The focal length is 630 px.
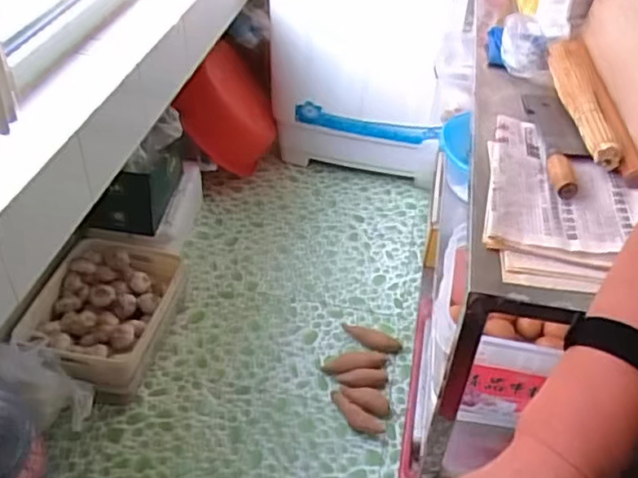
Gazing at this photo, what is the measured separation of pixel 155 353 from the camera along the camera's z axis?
150.7 cm

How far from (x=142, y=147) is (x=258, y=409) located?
0.634 metres

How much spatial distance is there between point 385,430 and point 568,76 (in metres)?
0.865

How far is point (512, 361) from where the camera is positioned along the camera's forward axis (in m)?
0.825

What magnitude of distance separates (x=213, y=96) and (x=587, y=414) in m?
1.421

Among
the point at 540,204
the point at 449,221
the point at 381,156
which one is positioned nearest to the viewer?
the point at 540,204

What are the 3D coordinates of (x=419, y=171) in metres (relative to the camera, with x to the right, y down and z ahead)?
(0.315, -0.212, 1.961)

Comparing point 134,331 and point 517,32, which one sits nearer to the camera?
point 517,32

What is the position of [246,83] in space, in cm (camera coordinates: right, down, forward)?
(-20.1, -43.4, 177.2)

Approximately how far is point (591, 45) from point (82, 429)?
47.28 inches

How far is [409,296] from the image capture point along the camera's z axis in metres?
1.710

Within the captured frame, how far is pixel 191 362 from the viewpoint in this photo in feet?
4.922

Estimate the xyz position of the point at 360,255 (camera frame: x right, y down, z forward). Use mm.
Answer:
(119, 46, 1794)

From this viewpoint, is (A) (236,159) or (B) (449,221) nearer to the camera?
(B) (449,221)

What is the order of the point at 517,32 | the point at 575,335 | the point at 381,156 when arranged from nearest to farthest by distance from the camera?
the point at 575,335, the point at 517,32, the point at 381,156

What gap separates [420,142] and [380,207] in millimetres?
232

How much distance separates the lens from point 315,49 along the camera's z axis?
1.748m

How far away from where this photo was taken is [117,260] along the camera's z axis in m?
1.521

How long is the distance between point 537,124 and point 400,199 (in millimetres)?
1116

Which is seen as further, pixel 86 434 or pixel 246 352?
pixel 246 352

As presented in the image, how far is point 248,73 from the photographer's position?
1.777 metres

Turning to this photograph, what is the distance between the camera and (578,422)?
1.206 feet

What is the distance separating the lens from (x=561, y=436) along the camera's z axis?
14.51 inches
